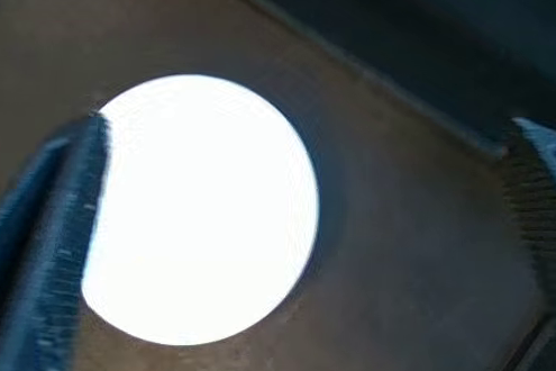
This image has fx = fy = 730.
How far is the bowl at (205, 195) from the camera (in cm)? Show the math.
Actual span ~ 12.8 cm
Endpoints: (191, 345), (217, 78)
Span in the image = sqrt((217 - 191)**2 + (345 - 78)**2) = 268 px
Depth = focal length * actual span / span in the image = 730 * 12.8 / 268 = 34.9 cm
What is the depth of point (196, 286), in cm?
35.1
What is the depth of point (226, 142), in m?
0.355
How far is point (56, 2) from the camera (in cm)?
41.0
